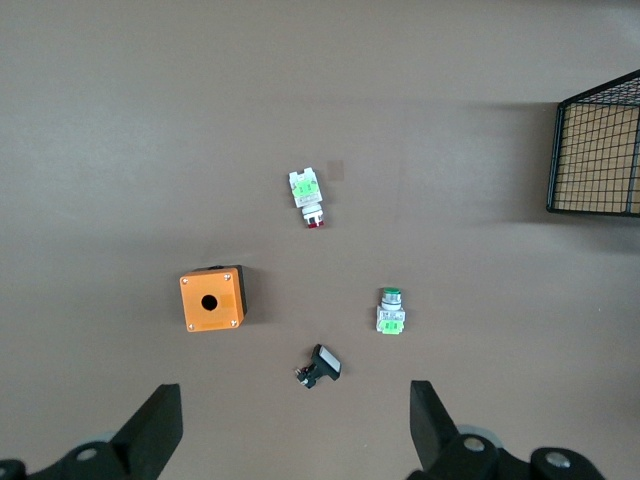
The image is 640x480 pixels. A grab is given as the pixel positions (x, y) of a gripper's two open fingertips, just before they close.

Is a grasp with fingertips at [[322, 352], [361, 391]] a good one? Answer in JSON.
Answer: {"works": false, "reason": "finger_hits_object"}

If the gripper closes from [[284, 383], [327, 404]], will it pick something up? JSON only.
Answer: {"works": false, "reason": "misses"}

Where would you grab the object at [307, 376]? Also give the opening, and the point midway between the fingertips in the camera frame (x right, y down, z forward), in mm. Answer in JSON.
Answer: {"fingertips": [[301, 354], [344, 376]], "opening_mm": 75, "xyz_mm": [0, 184, 589]}

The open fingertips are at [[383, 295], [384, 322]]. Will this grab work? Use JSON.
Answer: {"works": false, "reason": "too_narrow"}

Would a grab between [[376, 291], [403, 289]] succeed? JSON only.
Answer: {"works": true}

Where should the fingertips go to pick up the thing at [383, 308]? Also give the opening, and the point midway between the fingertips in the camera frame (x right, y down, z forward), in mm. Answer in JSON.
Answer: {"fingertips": [[370, 308], [408, 309]], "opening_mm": 57, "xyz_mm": [99, 96, 579]}

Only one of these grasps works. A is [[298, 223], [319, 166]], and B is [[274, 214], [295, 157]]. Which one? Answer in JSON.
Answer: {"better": "A", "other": "slips"}

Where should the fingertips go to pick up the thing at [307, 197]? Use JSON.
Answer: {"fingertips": [[289, 204], [327, 190]]}

